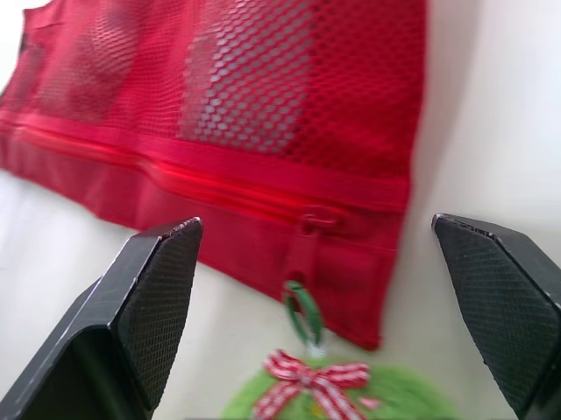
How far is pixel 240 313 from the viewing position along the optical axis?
11.4cm

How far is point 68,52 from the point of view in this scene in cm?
21.1

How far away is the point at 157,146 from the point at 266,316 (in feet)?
0.30

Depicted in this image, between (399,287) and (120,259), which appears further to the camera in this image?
(399,287)

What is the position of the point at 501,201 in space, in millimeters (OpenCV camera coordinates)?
(59, -2, 89)

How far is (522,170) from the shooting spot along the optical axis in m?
0.09

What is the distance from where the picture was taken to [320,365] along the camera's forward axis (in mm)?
97

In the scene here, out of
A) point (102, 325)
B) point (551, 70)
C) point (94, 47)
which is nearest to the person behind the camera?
point (102, 325)

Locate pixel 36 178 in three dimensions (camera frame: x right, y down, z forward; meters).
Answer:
(-0.168, -0.021, 0.234)

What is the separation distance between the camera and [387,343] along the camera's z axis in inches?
3.66

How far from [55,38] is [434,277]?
289 mm

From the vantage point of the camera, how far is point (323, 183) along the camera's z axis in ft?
0.35

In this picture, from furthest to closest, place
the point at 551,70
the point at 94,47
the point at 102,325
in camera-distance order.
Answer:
1. the point at 94,47
2. the point at 551,70
3. the point at 102,325

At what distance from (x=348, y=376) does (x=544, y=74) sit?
0.10m

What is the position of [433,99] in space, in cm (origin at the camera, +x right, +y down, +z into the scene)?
(4.6, -3.3, 10.0)

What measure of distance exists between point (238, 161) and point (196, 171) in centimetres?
2.1

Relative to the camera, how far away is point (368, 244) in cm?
10.0

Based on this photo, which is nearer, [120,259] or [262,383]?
[120,259]

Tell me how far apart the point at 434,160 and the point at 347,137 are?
0.03 m

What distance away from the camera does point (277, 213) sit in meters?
0.11

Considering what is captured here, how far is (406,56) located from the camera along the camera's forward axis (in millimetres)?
101

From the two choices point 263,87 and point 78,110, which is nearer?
point 263,87

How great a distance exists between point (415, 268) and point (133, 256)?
0.07m
